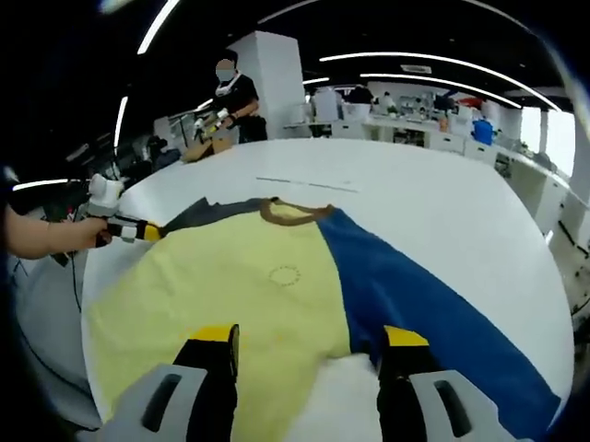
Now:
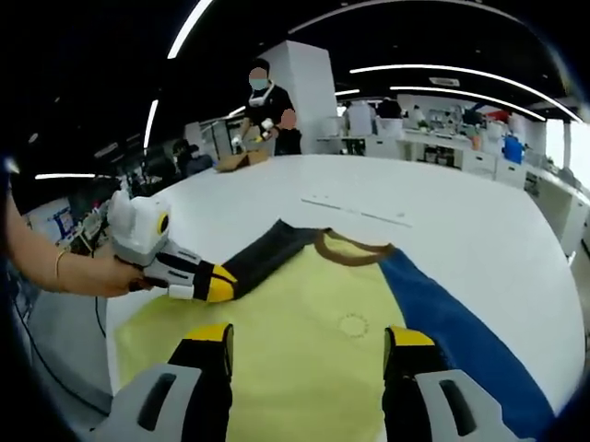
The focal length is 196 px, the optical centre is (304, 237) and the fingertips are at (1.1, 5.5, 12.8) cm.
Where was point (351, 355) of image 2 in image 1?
[281, 302]
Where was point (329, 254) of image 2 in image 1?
[271, 218]
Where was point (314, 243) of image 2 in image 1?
[260, 210]
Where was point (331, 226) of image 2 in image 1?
[278, 196]
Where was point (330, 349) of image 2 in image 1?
[261, 297]
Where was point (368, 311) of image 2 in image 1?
[301, 263]
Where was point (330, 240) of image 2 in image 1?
[274, 207]
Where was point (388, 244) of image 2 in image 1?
[328, 205]
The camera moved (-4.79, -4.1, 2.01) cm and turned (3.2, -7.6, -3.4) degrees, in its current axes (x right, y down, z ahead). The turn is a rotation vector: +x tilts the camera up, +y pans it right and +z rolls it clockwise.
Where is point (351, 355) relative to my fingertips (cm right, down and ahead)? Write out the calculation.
In image 1: (281, 302)
Lens distortion: too large to triangulate
Estimated depth ≈ 16.2 cm
Right of the camera ≈ 4.6 cm
Down from the camera ≈ 11.6 cm
Offset = (right, down, depth) − fingertips = (4.6, 11.6, 16.2) − (1.1, 5.5, 12.8) = (3.5, 6.1, 3.4) cm
Would closing now pinch that exact spot? no
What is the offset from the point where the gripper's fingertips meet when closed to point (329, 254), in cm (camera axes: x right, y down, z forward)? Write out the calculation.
In image 1: (271, 218)
Lens distortion: small
Without the rotation = (271, 218) rotated by (-3.2, 7.6, 3.4) degrees = (298, 228)
Shift in x = 298 − 329 = -31 px
Pixels from centre = 298 − 304 = -6 px
Depth = (focal length × move right − pixels from centre × move ahead) / shift = (196 × (-4.79) − (-6) × 2.01) / (-31) = (-938.84 − (-12.06)) / (-31) = -926.78 / (-31) = 29.9 cm
Right of the camera = (x − centre x) × depth / focal length = (329 − 304) × 29.9 / 196 = 3.8 cm
Down from the camera = (y − centre y) × depth / focal length = (254 − 237) × 29.9 / 196 = 2.6 cm
Offset = (right, down, depth) − fingertips = (3.8, 2.6, 29.9) − (1.1, 5.5, 12.8) = (2.7, -2.9, 17.1) cm
Would closing now pinch that exact spot? no
